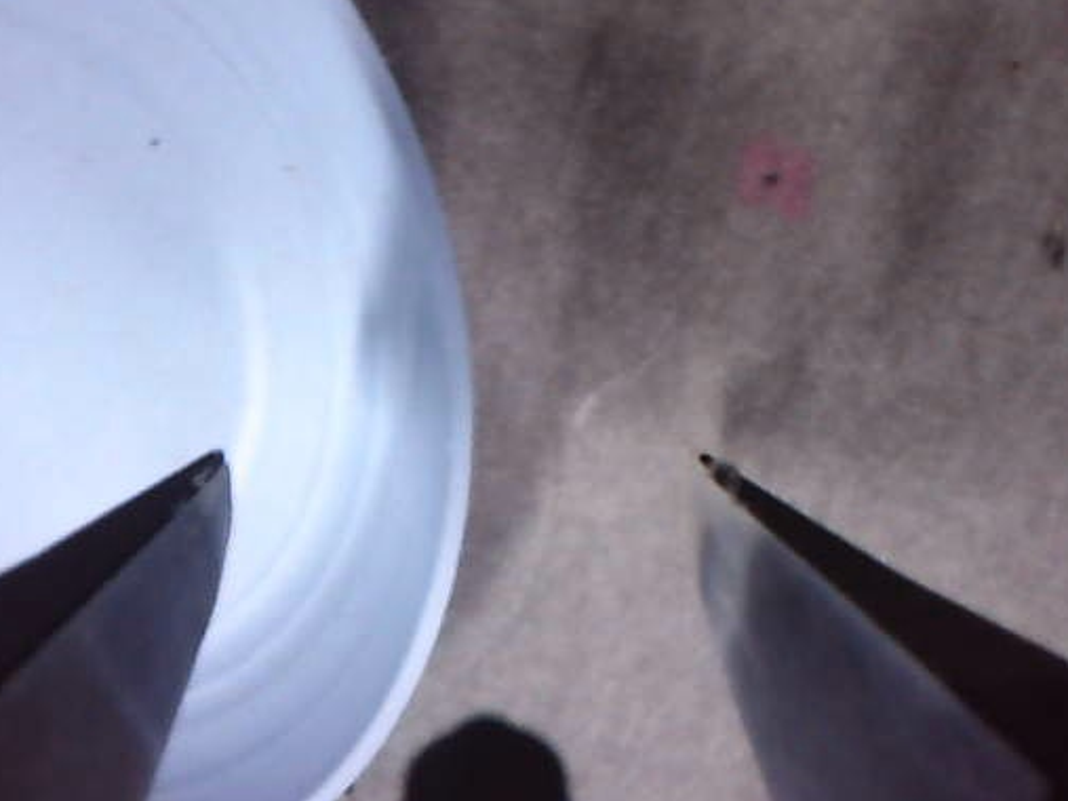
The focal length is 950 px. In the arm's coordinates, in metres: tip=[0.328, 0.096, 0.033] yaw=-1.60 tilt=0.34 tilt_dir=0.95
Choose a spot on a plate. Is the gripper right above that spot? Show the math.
Plate: pixel (116, 222)
Where the gripper would land: (473, 477)
Gap right in the picture ≈ -0.074 m
Gap up in the picture ≈ 0.031 m
Picture right, in the arm's axes = (cos(yaw), sin(yaw)) = (cos(-1.60), sin(-1.60)) = (-0.029, -1.000)
Picture up, in the arm's axes = (-sin(yaw), cos(yaw)) = (1.000, -0.029)
Move = gap right × picture right + gap up × picture up = -0.074 × (-0.029, -1.000) + 0.031 × (1.000, -0.029) = (0.033, 0.073) m
New position = tip + move = (0.328, 0.096) + (0.033, 0.073) = (0.361, 0.169) m
Distance to move = √(0.033² + 0.073²) = 0.080 m
Lined up (within 0.02 m)? 0.080 ≥ 0.02, so no
